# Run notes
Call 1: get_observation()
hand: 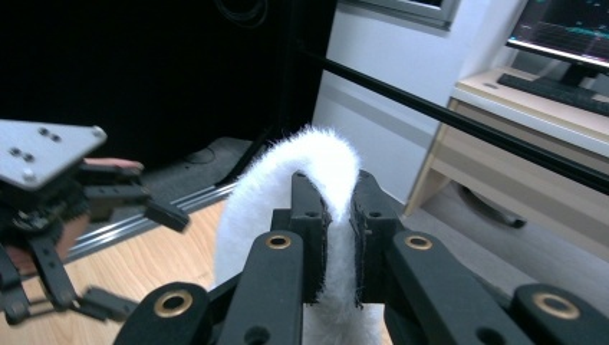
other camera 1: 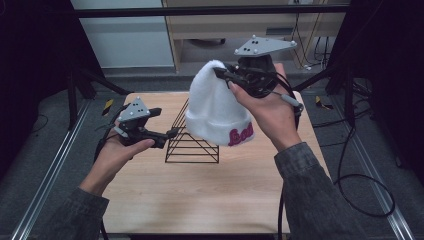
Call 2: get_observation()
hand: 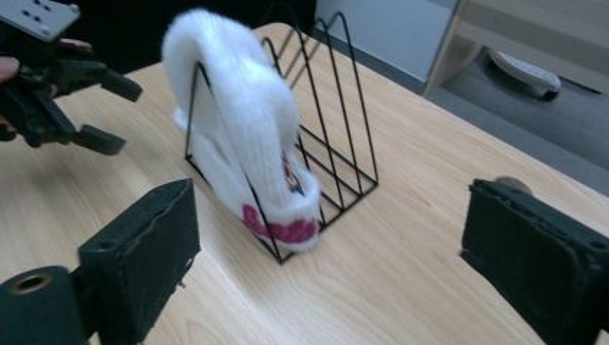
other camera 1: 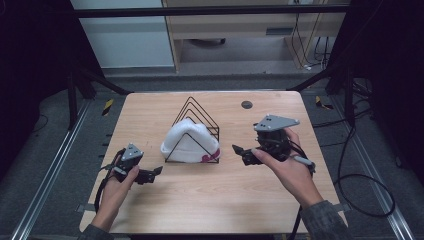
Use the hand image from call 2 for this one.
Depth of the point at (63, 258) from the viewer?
0.30 m.
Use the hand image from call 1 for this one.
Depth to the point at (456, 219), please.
1.68 m.
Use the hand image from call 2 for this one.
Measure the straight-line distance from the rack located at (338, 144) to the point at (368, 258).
0.17 m.
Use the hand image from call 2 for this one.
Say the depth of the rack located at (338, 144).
0.43 m.
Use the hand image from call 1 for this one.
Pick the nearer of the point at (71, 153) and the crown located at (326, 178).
The crown located at (326, 178).
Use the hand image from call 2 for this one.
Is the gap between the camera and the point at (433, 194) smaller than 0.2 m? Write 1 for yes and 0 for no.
0
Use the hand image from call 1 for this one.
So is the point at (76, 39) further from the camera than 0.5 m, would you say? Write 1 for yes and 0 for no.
1
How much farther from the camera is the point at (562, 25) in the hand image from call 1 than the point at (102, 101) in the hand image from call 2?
0.82 m.
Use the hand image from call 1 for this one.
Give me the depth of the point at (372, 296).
0.08 m.
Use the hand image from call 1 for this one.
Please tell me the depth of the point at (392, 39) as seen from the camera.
1.35 m.
